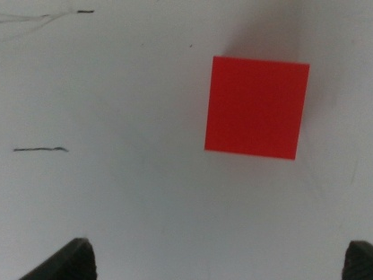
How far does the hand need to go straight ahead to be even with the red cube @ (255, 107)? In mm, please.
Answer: About 101 millimeters along the axis.
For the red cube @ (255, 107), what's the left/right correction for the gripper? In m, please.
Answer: Roughly 0.023 meters right for the red cube @ (255, 107).
